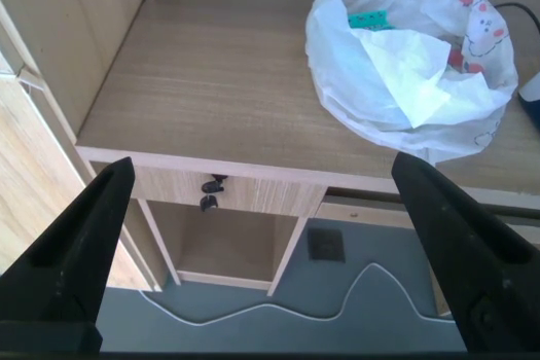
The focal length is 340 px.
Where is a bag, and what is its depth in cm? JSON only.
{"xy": [417, 81], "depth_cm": 35.3}
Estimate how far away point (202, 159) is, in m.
0.395
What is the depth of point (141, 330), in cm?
93.3
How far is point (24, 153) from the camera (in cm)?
41.3
